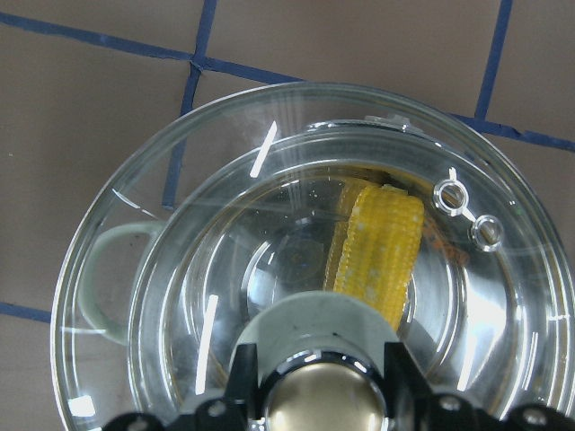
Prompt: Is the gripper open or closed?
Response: It looks closed around something round.

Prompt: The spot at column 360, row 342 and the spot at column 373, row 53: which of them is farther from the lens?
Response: spot at column 373, row 53

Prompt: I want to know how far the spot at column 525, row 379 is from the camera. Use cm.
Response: 19.6

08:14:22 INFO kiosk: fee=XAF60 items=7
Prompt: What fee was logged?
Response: The logged fee was XAF60.

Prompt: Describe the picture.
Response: A gripper holds the round knob of a clear lid over a see-through pot with a piece of yellow corn inside, on a brown tiled surface with blue lines.

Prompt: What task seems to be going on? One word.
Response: Cooking

